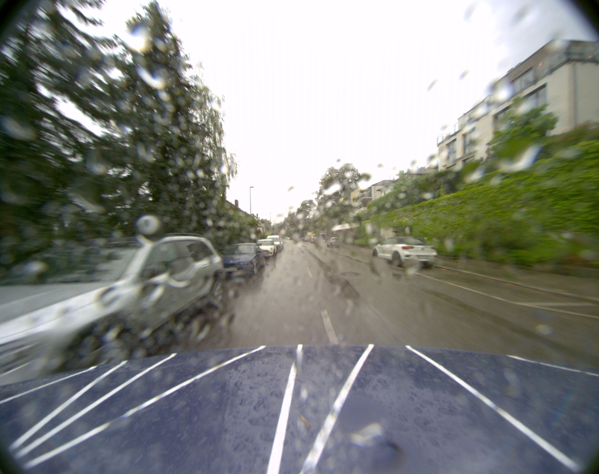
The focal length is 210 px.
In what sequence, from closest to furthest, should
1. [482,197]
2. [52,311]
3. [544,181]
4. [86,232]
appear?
[52,311]
[86,232]
[544,181]
[482,197]

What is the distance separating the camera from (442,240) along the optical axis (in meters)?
15.5

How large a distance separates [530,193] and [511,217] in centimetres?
131

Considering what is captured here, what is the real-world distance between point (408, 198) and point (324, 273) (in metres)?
15.6

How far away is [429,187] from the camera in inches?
687

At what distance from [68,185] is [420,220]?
21.0m

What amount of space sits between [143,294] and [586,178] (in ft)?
44.8

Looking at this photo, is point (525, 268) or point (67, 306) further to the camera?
point (525, 268)

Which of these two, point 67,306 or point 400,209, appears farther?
point 400,209

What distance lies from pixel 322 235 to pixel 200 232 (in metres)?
54.4

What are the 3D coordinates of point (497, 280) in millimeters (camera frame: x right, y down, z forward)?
(8706, 1802, 9301)

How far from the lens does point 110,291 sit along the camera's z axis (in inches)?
90.8

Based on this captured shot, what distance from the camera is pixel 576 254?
7021 millimetres

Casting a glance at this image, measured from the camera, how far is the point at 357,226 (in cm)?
3445

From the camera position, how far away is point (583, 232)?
25.6 feet

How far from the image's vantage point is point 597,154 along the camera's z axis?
24.7 ft

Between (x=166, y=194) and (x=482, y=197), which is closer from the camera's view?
(x=166, y=194)

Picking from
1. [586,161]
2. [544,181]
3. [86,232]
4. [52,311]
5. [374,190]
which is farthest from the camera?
[374,190]

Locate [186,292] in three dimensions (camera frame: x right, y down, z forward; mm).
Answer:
(-1928, 889, 3549)

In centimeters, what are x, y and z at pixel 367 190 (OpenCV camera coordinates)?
(1909, -1393, 5975)

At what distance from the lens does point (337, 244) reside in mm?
28942

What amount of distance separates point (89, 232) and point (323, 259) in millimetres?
11716

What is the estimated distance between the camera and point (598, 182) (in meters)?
7.47
